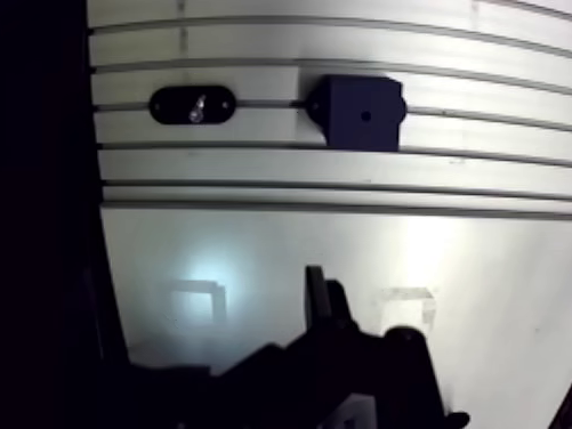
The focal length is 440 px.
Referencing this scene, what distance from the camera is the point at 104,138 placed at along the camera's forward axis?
51.9 centimetres

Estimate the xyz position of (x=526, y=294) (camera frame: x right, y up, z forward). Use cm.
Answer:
(36.3, -11.9, 57.9)

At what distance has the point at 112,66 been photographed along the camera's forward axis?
1.612 ft

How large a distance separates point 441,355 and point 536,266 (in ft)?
0.652

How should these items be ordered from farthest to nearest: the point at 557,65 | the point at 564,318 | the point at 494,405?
the point at 494,405 → the point at 564,318 → the point at 557,65

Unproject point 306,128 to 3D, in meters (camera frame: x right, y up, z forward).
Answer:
(0.024, 0.102, 0.512)

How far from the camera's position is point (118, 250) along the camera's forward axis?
0.564 m

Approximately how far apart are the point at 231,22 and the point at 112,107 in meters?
0.183

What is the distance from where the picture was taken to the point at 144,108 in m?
0.508

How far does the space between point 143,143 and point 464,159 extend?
0.405 m

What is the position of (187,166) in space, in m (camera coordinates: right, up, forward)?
(-0.121, 0.060, 0.533)

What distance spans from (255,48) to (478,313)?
0.478m

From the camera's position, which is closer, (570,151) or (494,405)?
(570,151)

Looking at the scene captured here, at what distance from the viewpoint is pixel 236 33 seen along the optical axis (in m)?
0.471

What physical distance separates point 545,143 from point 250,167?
15.44 inches

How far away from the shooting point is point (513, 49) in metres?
0.463

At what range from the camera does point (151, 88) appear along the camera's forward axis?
1.627 ft

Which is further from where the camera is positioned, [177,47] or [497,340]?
[497,340]

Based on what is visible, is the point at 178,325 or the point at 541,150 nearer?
the point at 541,150

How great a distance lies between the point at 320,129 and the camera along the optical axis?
51.2 cm

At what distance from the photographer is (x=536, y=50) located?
463 mm

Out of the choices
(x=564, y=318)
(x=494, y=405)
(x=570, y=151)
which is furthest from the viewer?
(x=494, y=405)

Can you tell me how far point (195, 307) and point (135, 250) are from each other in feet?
0.383
